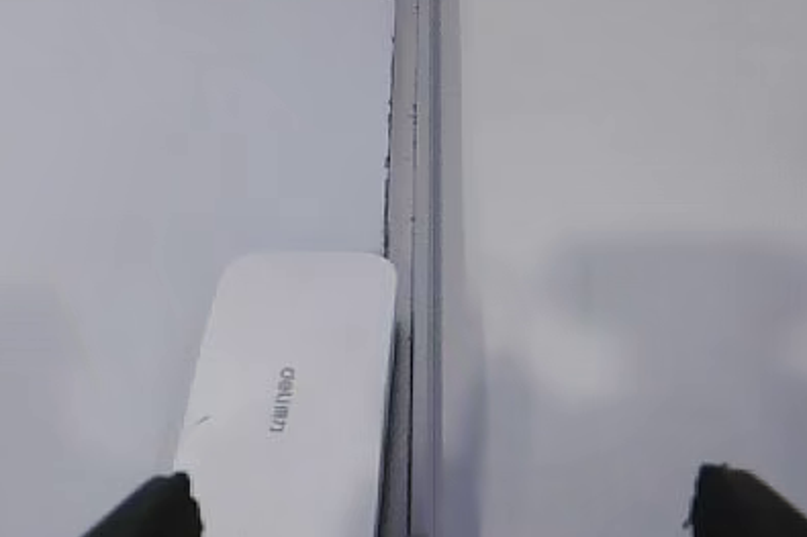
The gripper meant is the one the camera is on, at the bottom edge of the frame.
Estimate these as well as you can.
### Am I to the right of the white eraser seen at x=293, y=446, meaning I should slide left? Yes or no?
Yes

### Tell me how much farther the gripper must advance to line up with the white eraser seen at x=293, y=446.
16.1 cm

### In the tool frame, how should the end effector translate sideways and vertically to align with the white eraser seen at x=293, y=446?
Left by 4.2 cm, then down by 8.5 cm

